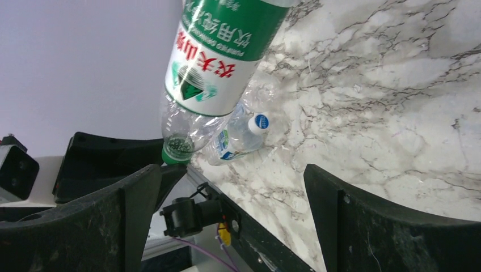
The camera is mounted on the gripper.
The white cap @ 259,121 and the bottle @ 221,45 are twenty-five centimetres apart.
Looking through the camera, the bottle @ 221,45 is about fifteen centimetres away.
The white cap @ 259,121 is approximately three centimetres in width.
